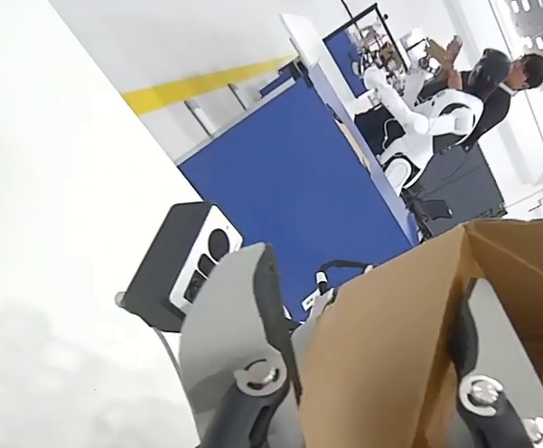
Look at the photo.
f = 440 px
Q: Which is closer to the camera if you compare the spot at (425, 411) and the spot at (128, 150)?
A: spot at (425, 411)
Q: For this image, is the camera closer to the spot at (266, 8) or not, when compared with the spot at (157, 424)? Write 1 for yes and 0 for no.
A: 0
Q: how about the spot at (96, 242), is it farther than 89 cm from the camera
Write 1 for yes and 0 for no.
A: 0
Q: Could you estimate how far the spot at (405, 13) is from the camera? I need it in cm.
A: 665.7
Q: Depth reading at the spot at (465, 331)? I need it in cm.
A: 10.4
